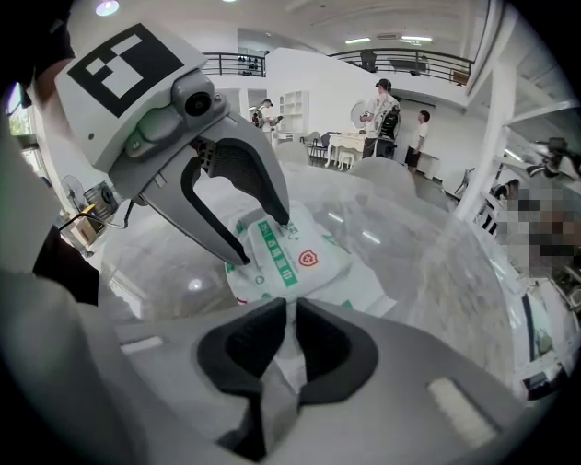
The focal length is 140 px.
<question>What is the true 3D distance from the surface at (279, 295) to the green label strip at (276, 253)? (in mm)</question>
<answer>approximately 39 mm</answer>
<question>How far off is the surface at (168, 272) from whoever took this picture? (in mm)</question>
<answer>approximately 167 mm</answer>
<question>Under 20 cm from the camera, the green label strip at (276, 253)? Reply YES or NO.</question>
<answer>YES</answer>
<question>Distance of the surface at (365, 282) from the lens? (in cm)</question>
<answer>approximately 11.9 cm</answer>
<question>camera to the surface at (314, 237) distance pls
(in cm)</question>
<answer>approximately 14.2 cm</answer>
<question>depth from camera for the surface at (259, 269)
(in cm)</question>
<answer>approximately 12.8 cm</answer>
